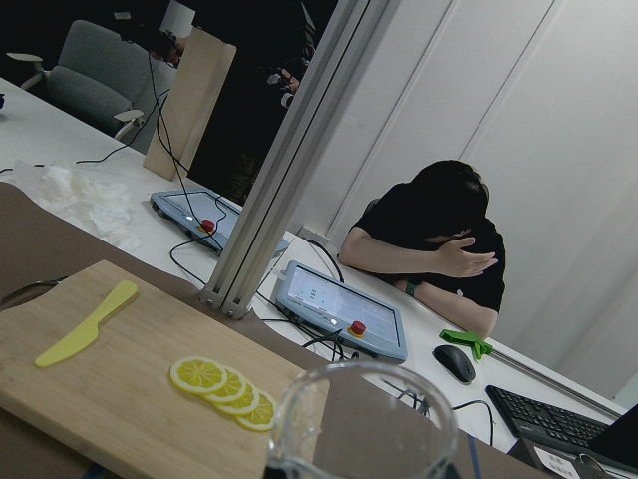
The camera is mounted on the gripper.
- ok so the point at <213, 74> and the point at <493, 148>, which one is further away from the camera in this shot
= point at <493, 148>
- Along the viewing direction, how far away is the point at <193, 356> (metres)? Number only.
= 0.51
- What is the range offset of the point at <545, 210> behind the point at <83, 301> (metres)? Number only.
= 1.89
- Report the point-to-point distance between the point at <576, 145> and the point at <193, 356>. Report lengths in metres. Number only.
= 2.35
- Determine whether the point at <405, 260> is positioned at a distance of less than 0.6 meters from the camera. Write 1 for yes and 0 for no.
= 0
